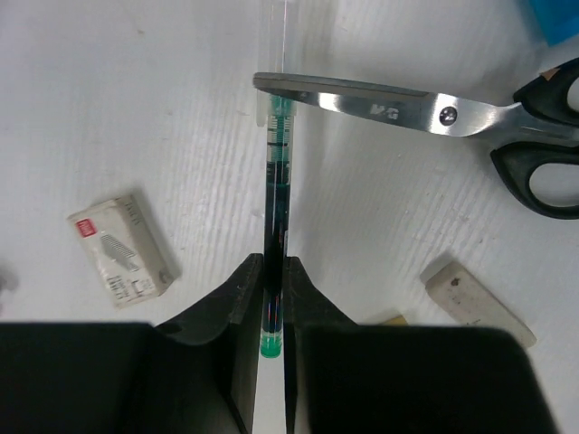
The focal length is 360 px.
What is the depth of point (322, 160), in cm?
16.1
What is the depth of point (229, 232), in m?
0.180
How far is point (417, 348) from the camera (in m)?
0.032
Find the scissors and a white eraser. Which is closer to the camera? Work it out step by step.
Scissors: pixel (534, 131), depth ≈ 13.1 cm
White eraser: pixel (111, 230), depth ≈ 17.2 cm
Depths: 13.1 < 17.2
Closer: scissors
